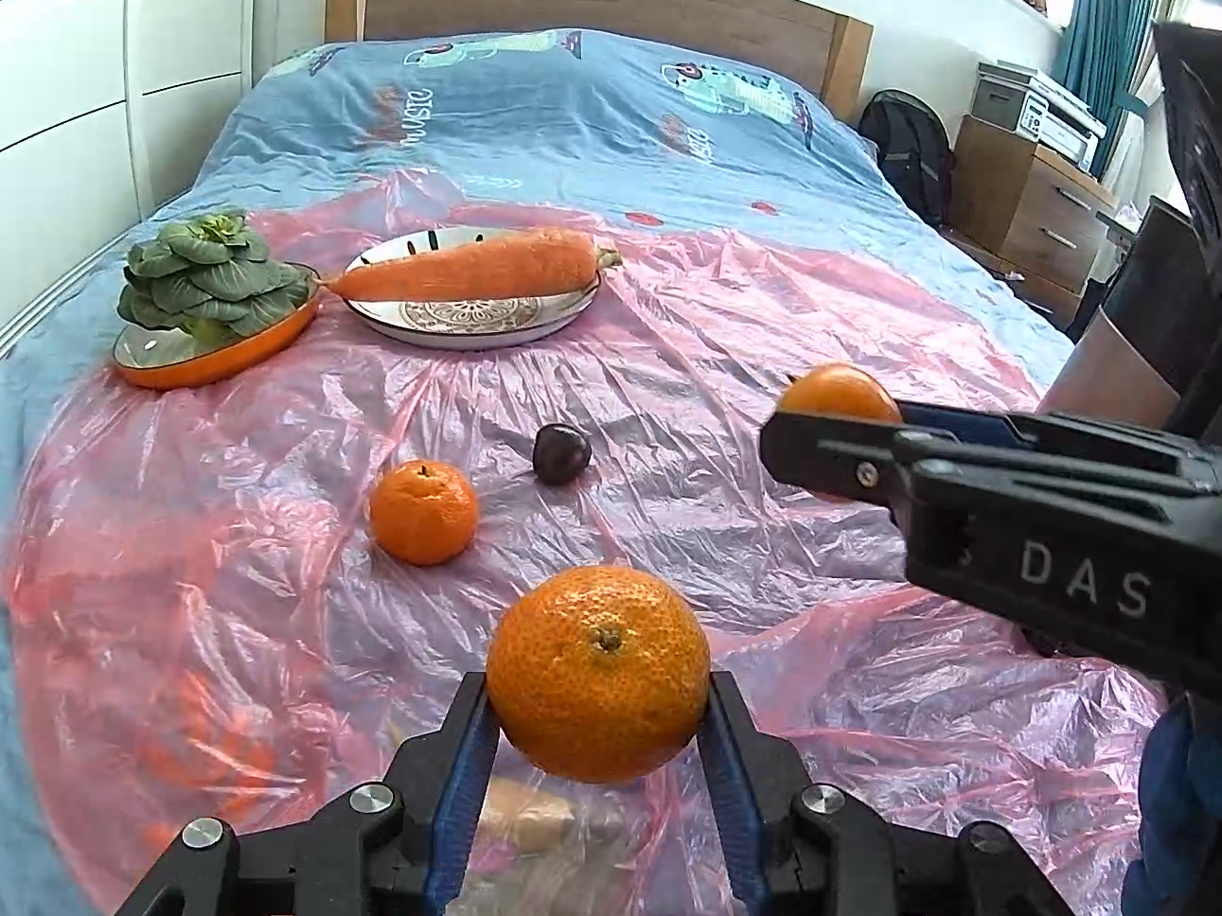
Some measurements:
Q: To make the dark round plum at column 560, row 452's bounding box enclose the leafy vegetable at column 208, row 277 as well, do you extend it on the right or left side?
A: left
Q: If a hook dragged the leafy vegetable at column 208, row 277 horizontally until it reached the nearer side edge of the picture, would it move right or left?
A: left
